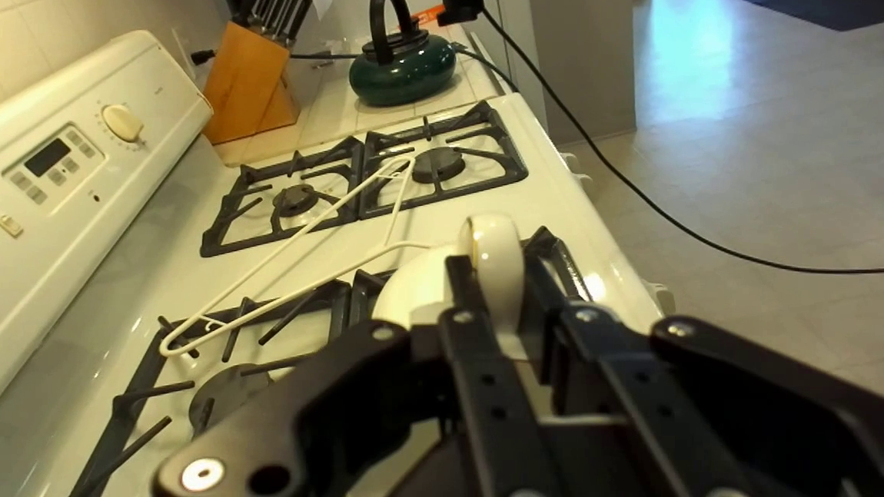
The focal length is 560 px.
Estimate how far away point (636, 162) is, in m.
2.598
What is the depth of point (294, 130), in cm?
126.3
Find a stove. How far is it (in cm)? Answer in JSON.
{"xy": [546, 197], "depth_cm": 70.7}
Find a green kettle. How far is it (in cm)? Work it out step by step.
Pixel: (403, 71)
Edges: (370, 41), (455, 66)
Apparent size = sqrt((455 - 370)**2 + (66 - 41)**2) = 89 px
Real size ~ 18.8 cm
Distance from the camera = focal length * real size / apparent size = 560 * 18.8 / 89 = 118.3 cm
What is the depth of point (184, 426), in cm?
53.4
